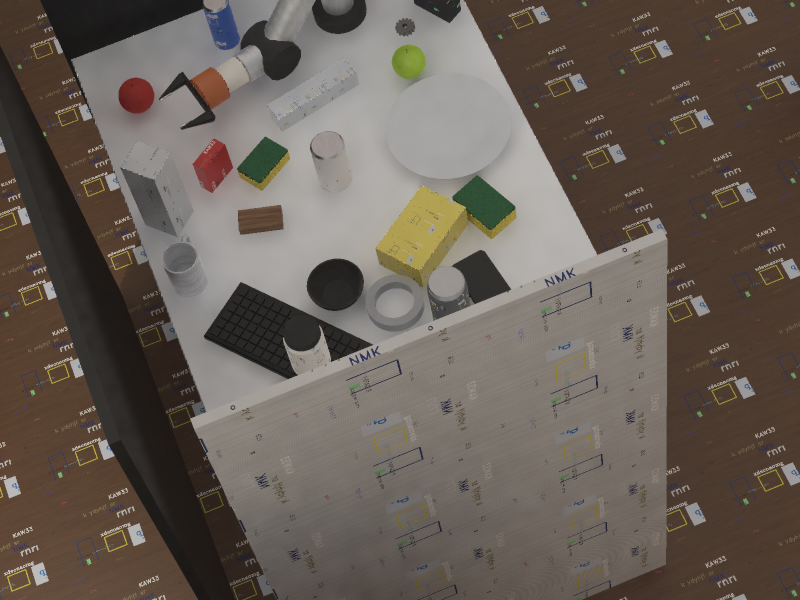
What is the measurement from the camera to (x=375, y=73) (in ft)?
13.07

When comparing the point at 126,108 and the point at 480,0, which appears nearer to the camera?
the point at 126,108

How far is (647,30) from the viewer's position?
5096 millimetres

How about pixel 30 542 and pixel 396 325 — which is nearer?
pixel 396 325

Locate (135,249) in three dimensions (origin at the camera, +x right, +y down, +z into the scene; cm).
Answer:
(-65.8, -12.6, 495.6)

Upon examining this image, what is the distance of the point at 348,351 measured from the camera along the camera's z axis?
366.7 centimetres

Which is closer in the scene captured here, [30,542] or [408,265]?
[408,265]

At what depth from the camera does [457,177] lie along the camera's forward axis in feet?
12.54

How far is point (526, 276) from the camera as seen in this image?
3.72 metres

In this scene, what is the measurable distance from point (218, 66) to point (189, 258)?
1.318 ft

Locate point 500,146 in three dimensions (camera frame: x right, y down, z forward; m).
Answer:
(0.194, -0.296, 3.846)

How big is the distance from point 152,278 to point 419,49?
125.1cm

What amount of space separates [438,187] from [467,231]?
116mm

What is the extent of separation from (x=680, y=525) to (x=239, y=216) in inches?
51.04

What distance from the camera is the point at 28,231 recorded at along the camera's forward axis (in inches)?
197.56

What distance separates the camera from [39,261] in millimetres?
4971

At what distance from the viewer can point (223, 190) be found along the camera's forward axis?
3.89m
